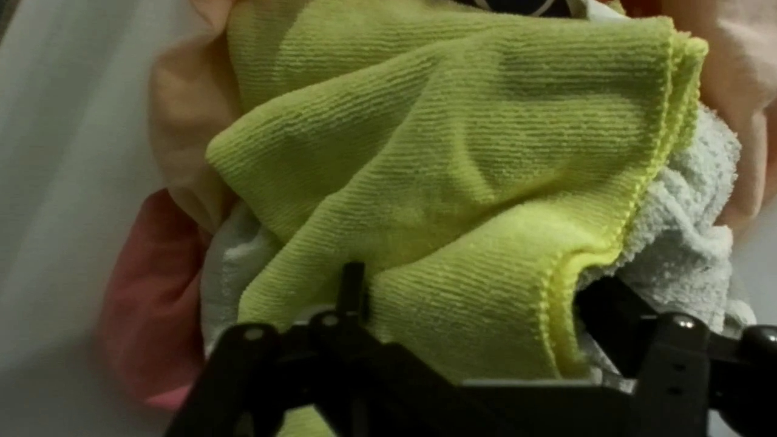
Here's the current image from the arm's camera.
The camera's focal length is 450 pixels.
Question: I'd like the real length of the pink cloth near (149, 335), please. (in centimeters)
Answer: ~8.8 cm

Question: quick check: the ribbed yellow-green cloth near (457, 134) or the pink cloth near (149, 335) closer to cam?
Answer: The ribbed yellow-green cloth

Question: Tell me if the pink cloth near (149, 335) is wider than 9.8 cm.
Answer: No

